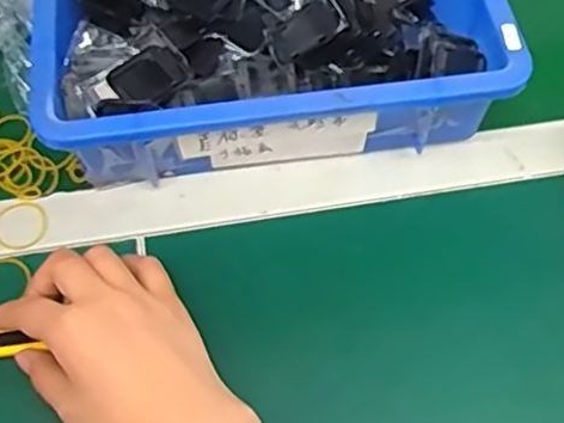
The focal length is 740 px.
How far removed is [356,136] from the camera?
47.0 centimetres

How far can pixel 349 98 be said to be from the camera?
0.426 metres

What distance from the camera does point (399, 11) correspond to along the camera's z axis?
49.9 cm

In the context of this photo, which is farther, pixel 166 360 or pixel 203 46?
pixel 203 46

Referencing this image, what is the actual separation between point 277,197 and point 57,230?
5.48 inches

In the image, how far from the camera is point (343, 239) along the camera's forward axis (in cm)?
47.4

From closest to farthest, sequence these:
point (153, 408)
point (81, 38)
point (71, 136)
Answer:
point (153, 408) → point (71, 136) → point (81, 38)

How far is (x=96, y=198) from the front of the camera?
0.476 meters

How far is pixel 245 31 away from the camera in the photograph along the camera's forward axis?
46.8 centimetres

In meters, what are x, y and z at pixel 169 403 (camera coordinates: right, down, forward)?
(-0.052, 0.089, 0.344)

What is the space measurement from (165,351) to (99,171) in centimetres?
14.9

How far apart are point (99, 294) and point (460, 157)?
9.86 inches

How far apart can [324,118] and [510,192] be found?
13.3 cm

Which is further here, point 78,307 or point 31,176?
point 31,176

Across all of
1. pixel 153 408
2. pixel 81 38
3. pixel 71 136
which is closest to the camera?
pixel 153 408

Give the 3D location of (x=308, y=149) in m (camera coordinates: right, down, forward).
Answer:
(0.017, -0.040, 0.480)

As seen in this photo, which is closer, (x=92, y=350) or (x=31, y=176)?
(x=92, y=350)

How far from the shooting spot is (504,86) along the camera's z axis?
1.427 feet

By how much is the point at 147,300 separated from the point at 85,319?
0.036m

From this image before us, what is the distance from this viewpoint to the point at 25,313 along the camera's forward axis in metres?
0.381

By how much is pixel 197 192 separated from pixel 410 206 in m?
0.137

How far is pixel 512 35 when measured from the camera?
1.473ft

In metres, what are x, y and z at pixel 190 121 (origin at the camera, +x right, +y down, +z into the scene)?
(-0.051, -0.050, 0.415)
